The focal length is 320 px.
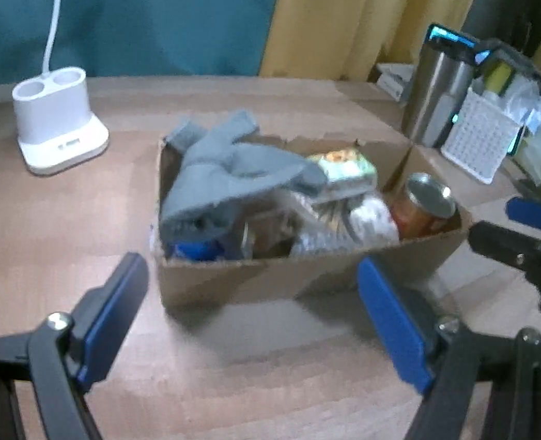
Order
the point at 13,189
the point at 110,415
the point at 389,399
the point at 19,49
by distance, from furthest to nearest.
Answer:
the point at 19,49 → the point at 13,189 → the point at 389,399 → the point at 110,415

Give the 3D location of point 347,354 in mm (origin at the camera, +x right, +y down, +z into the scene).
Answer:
(58, 102, 219)

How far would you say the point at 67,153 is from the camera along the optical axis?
0.278m

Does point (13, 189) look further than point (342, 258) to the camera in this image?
Yes

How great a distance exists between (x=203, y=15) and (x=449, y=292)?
48.2cm

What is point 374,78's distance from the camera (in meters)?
0.601

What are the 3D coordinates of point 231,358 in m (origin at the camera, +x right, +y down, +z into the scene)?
(-0.025, 0.096, 0.203)

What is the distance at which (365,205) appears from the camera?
25.8 centimetres

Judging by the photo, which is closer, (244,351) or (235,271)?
(235,271)

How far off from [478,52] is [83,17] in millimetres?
606

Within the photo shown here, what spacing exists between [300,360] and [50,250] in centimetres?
21.5

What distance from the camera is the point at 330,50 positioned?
0.498 m

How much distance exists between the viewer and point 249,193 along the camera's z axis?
16.7 centimetres

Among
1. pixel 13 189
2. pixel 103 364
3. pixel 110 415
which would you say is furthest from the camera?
pixel 13 189

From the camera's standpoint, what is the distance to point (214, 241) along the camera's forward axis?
203 millimetres

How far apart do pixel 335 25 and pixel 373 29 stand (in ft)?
0.328

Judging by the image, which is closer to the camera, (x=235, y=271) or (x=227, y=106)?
(x=235, y=271)

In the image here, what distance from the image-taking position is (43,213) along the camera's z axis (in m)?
0.238

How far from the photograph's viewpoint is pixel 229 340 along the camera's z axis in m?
0.211

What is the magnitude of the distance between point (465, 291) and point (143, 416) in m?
0.300

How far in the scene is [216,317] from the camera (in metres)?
0.221

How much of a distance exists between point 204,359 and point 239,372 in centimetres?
2.5

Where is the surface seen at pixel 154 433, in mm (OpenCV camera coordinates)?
(-68, 136, 155)
